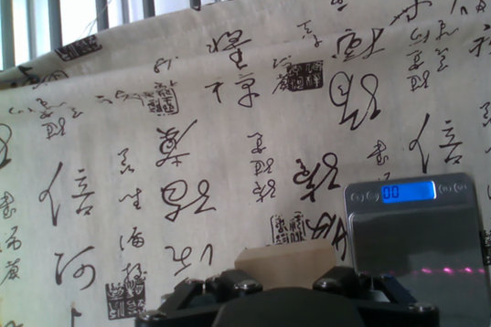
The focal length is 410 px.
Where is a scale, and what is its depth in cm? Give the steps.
Pixel: (413, 216)
Edges: (353, 261), (480, 249)
Span in the image = √((480 − 353)² + (261 − 249)²) = 128 px
Actual span ≈ 9.9 cm
Distance = focal length × actual span ÷ span in the image = 410 × 9.9 ÷ 128 = 31.7 cm
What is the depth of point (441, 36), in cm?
32.0
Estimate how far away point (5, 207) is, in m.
0.321
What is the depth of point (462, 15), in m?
0.319
